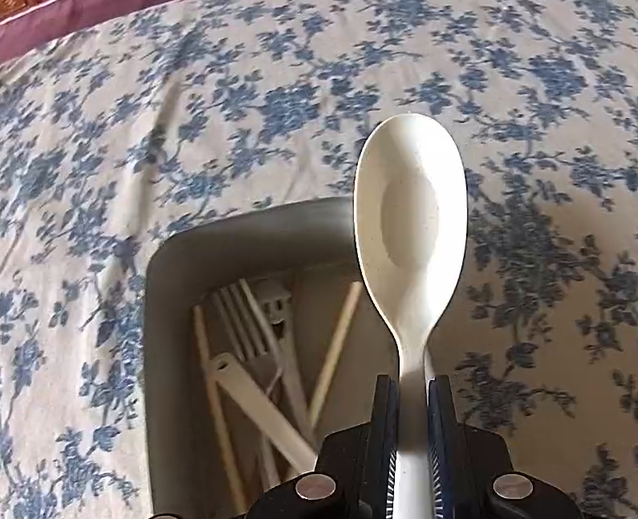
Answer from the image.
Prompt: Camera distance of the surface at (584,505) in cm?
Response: Maybe 18.8 centimeters.

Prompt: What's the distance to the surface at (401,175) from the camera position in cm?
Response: It's 14.2 centimeters away.

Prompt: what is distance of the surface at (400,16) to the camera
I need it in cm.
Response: About 44.8 centimeters from the camera.

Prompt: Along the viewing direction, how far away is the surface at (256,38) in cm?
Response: I'd say 45.3 centimeters.

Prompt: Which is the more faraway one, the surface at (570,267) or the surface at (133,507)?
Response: The surface at (570,267) sits farther back.

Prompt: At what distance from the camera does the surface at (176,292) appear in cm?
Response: Looks like 25.3 centimeters.

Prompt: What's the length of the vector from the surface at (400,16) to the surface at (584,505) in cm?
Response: I'd say 44.9 centimeters.

